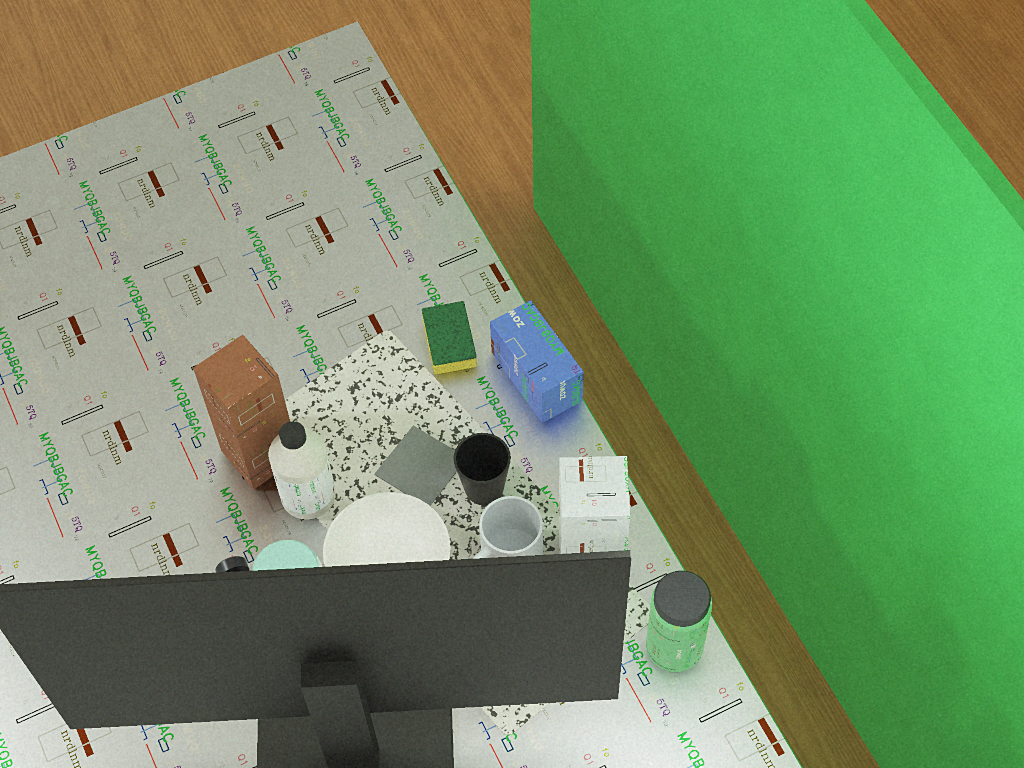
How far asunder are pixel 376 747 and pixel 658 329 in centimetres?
102.8

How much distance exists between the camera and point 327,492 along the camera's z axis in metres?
2.113

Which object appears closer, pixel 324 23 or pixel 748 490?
pixel 748 490

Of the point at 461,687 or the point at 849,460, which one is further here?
the point at 849,460

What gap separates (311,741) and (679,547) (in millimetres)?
973

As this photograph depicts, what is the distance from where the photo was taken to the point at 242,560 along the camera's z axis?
6.832ft

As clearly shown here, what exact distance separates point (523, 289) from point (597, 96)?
1.824 ft

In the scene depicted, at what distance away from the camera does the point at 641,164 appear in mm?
2530

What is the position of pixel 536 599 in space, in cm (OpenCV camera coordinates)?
(2.3, 20.0, 164.7)

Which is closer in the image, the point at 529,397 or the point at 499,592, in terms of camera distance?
the point at 499,592

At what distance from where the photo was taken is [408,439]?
2190mm

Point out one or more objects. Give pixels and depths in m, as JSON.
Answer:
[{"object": "box", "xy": [243, 406], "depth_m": 2.006}, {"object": "bottle", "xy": [302, 471], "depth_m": 2.042}]

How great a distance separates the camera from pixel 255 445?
2.087m

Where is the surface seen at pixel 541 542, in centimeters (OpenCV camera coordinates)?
(3.4, 18.3, 205.2)

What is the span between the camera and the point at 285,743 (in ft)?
6.532

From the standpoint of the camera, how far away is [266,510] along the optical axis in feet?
7.051

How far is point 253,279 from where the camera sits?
2319 millimetres

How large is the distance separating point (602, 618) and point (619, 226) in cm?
114.9
